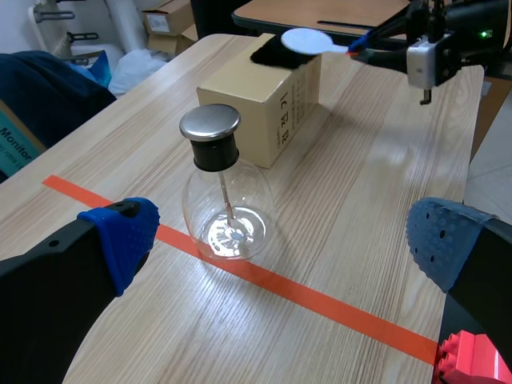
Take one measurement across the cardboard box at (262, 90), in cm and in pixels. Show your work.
Actual span: about 13.0 cm
Opposite edges: (235, 58), (296, 130)
Apparent span = sqrt((296 - 235)^2 + (130 - 58)^2) = 94 px
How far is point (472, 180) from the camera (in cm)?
129.7
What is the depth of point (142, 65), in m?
2.068
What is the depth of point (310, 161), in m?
0.430
